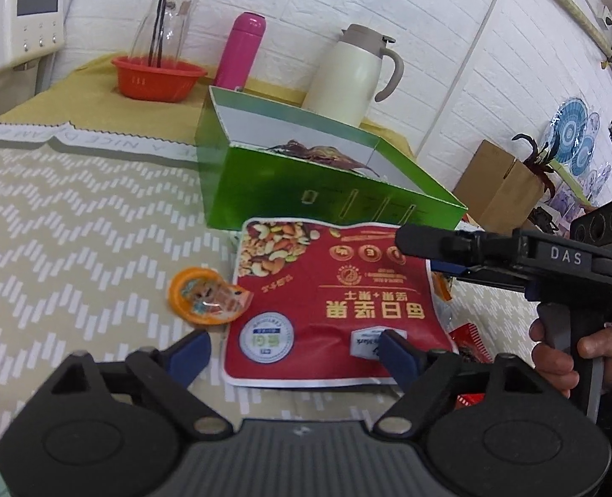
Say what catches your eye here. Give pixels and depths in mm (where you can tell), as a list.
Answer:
- glass vase (166,20)
- red bowl (158,79): 411 mm
- pink bottle (240,49): 491 mm
- green open box (320,180): 239 mm
- orange jelly cup (204,296): 163 mm
- cream thermos jug (354,75): 549 mm

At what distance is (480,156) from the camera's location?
33.55 inches

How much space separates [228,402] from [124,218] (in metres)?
0.15

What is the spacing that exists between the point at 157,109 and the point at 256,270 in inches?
14.93

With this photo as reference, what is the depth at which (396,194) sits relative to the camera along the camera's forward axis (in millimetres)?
275

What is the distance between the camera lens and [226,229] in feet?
0.79

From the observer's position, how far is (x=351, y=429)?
0.06 metres

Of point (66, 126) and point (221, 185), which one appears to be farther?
point (66, 126)

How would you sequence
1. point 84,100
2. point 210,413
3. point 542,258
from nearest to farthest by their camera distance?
point 210,413 < point 542,258 < point 84,100

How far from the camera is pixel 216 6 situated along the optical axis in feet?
1.58

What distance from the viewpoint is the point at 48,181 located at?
195 millimetres

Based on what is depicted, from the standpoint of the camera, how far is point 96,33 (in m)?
0.43

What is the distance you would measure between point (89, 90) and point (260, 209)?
1.481 feet

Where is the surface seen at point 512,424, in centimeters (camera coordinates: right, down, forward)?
(4.4, 3.7, 4.8)

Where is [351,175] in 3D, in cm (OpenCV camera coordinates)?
(3.6, -5.8, 24.4)

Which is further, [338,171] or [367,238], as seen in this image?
[338,171]

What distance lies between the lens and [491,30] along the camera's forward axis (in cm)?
60.3

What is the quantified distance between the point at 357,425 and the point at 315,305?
0.11 m
